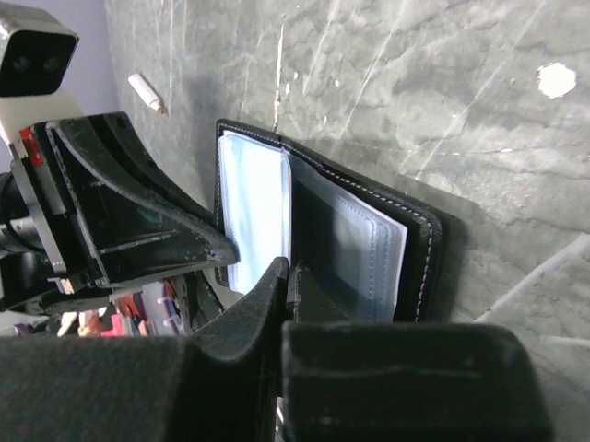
Q: Has pixel (272, 172) got more than 10 cm of space between it and the camera?
A: yes
Q: depth from camera for pixel (568, 287)
In cm, please.
A: 8.5
Q: Is pixel (209, 313) farther from the camera than pixel (207, 72), or is it the other way around?
A: pixel (209, 313)
Q: the camera and pixel (105, 100) more than 100 cm apart?
A: no
